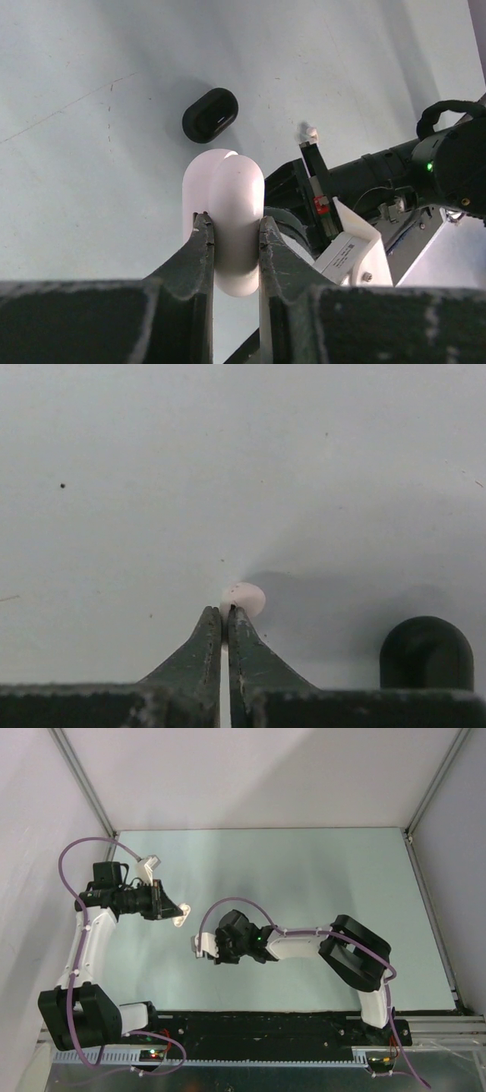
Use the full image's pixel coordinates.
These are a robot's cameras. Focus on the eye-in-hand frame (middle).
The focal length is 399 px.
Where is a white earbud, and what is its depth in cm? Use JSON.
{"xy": [243, 597], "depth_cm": 16.2}
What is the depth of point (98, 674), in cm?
15.6
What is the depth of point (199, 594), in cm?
16.3
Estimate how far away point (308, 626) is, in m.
0.173
